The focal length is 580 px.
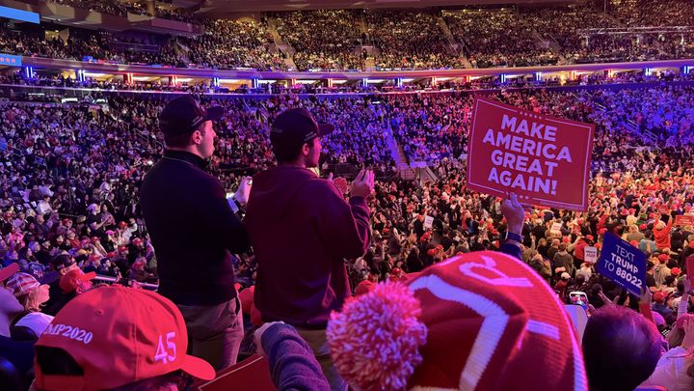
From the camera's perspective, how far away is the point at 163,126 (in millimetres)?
2523

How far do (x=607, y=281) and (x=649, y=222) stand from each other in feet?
18.4

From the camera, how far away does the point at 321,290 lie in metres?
2.25

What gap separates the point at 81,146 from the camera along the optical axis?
65.9 ft

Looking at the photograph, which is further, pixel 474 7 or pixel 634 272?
pixel 474 7

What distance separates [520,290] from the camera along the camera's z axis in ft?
3.13

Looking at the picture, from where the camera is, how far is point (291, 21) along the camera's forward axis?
47562 millimetres

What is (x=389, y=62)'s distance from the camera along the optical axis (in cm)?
4312

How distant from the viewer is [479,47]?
45.3 metres

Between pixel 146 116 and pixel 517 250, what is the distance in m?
27.3

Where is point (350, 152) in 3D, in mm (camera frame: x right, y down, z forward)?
(164, -2112, 28422)

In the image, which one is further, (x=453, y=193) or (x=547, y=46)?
(x=547, y=46)

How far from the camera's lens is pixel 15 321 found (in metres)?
3.08

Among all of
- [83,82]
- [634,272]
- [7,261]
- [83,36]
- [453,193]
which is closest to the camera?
[634,272]

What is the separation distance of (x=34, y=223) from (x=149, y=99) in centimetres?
1948

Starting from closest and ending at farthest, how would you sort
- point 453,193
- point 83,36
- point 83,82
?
point 453,193, point 83,82, point 83,36

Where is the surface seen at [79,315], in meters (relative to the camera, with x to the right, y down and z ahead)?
(-0.63, 0.28, 1.38)

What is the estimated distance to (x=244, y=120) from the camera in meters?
30.9

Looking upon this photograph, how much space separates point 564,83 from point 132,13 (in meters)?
29.1

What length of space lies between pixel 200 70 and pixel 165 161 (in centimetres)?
3489

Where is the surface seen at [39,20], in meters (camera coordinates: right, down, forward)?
(-16.60, -9.41, 31.47)

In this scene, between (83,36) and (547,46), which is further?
(547,46)

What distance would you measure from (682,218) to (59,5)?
33181 mm
